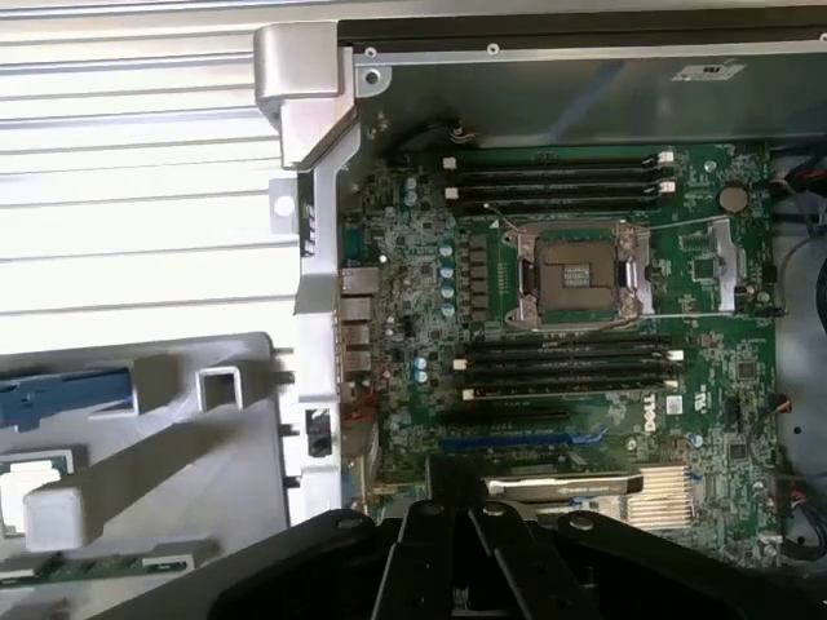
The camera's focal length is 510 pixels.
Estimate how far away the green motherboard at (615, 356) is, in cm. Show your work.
True span ≈ 29.0 cm
Edges: (369, 361), (775, 354)
Span in the image = √((775 − 369)² + (361 − 354)²) = 406 px
Distance from the camera = focal length × true span / span in the image = 510 × 29.0 / 406 = 36.4 cm
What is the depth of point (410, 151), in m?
0.351
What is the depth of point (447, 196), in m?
0.338
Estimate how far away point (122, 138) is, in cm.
37.4
